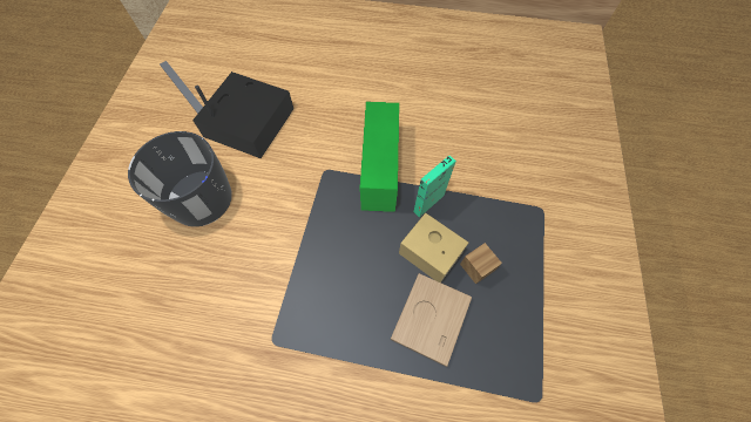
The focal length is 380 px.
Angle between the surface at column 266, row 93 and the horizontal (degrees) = 0°
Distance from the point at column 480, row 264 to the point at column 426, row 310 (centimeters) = 8.7 centimetres
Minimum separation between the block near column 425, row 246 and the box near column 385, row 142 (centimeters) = 4.1 centimetres
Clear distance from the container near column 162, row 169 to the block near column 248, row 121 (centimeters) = 4.5 centimetres
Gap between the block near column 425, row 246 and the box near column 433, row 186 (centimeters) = 1.1 centimetres
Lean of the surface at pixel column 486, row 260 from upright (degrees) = 90°
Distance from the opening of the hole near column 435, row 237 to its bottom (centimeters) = 0.7 centimetres
